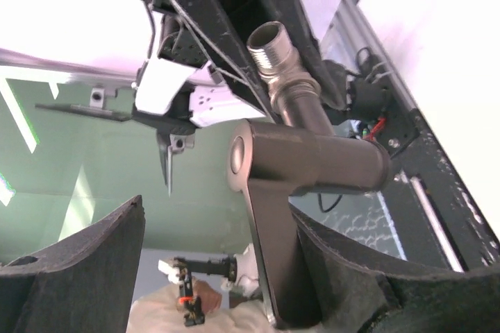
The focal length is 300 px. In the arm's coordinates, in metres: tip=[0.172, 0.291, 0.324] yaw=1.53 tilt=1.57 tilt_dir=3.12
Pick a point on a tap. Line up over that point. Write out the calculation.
Tap: pixel (310, 163)
Spot straight below the gripper: right of the picture
Offset right in the picture ≈ 0.044 m (measured parallel to the ground, though from here the point appears left of the landing spot)
Offset up in the picture ≈ -0.007 m
Picture right, in the arm's axes = (cos(yaw), sin(yaw)) = (cos(1.53), sin(1.53)) = (0.041, 0.999)
Picture up, in the arm's axes = (-sin(yaw), cos(yaw)) = (-0.999, 0.041)
Move = offset right · picture right + offset up · picture up = 0.044 · (0.041, 0.999) + (-0.007) · (-0.999, 0.041) = (0.009, 0.044) m
Target = tip + move = (0.172, 0.291) + (0.009, 0.044) = (0.181, 0.335) m
Length of the move = √(0.009² + 0.044²) = 0.045 m
Already lined up (within 0.02 m)? 0.045 ≥ 0.02, so no
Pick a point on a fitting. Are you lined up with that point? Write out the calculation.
Fitting: pixel (269, 47)
Spot straight below the gripper: right of the picture
Offset right in the picture ≈ 0.055 m (measured parallel to the ground, though from here the point appears left of the landing spot)
Offset up in the picture ≈ 0.054 m
Picture right, in the arm's axes = (cos(yaw), sin(yaw)) = (cos(1.53), sin(1.53)) = (0.041, 0.999)
Picture up, in the arm's axes = (-sin(yaw), cos(yaw)) = (-0.999, 0.041)
Move = offset right · picture right + offset up · picture up = 0.055 · (0.041, 0.999) + 0.054 · (-0.999, 0.041) = (-0.052, 0.057) m
Target = tip + move = (0.172, 0.291) + (-0.052, 0.057) = (0.120, 0.348) m
Length of the move = √((-0.052)² + 0.057²) = 0.077 m
Lined up (within 0.02 m)? 0.077 ≥ 0.02, so no
